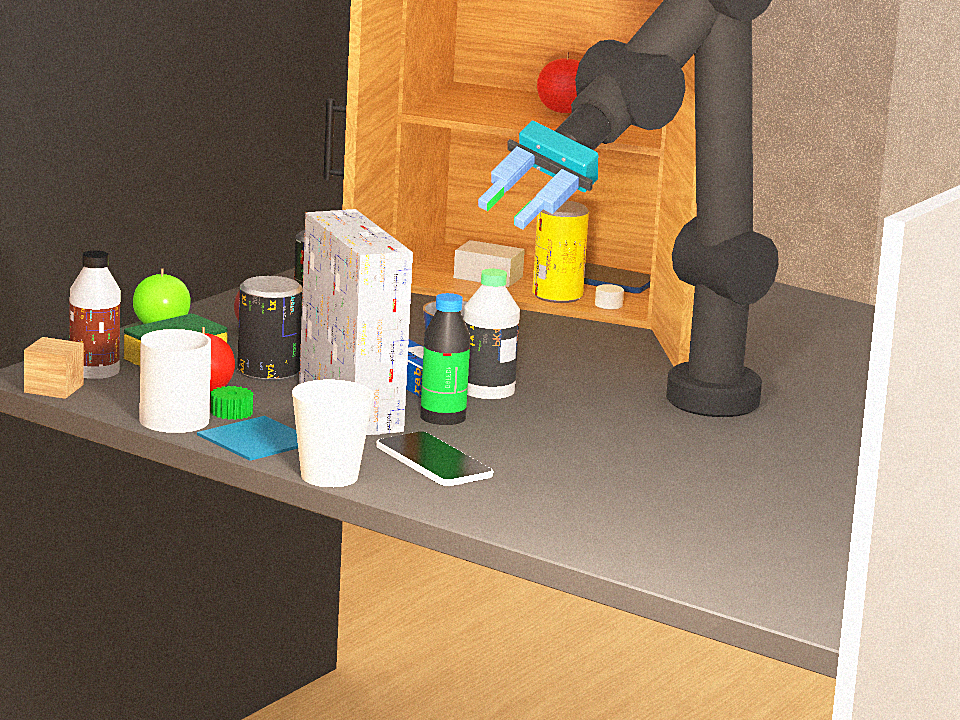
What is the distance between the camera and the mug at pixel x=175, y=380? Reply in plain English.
10.4 feet from the camera.

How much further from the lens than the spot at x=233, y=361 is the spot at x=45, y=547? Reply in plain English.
The spot at x=45, y=547 is farther by 1.7 feet.

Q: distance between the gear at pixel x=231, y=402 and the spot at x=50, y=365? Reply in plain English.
I get 0.7 feet.

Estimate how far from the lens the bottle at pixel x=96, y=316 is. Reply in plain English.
It's about 10.9 feet away.

